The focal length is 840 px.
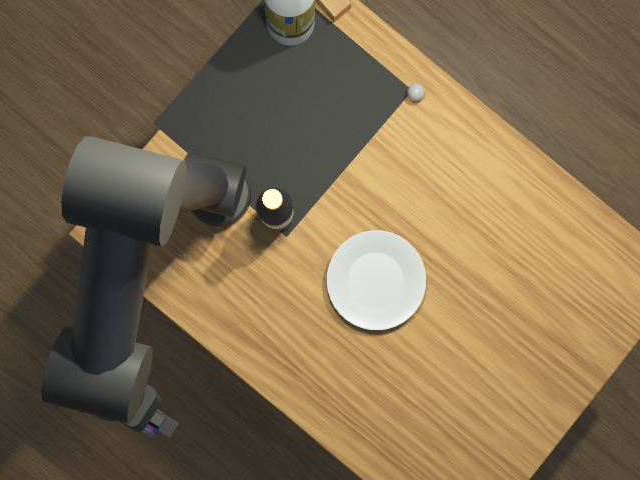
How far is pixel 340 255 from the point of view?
149.9cm

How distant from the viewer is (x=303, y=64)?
154.0 cm

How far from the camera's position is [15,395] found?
2.232 metres

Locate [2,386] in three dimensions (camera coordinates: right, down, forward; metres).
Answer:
(-0.835, 0.385, 2.233)

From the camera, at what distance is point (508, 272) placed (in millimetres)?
1521

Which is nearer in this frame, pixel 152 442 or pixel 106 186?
pixel 106 186

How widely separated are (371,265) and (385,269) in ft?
0.086

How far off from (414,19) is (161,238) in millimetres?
1691

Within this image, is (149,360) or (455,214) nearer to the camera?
(149,360)

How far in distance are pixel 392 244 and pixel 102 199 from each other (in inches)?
31.48

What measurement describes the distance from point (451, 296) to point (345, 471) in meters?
0.899

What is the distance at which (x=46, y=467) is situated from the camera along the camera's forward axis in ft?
7.285

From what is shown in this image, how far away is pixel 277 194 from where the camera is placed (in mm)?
1290

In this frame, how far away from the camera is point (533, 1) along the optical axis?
2.339 m

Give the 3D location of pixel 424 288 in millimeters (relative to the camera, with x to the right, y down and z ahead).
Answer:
(186, 86, 1493)

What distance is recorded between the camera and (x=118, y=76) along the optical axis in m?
2.299

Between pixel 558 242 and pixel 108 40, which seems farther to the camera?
pixel 108 40
